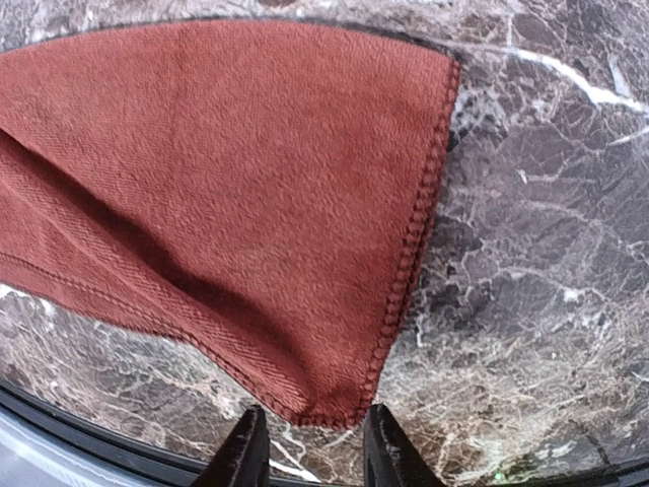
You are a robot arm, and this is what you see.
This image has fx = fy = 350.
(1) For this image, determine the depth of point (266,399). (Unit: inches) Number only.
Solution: 5.1
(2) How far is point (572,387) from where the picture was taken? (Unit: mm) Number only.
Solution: 133
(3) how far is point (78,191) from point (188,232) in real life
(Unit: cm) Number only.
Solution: 5.8
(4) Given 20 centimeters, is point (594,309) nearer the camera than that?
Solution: yep
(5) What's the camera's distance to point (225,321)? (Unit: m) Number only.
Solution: 0.127
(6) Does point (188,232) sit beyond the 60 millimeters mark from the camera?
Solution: yep
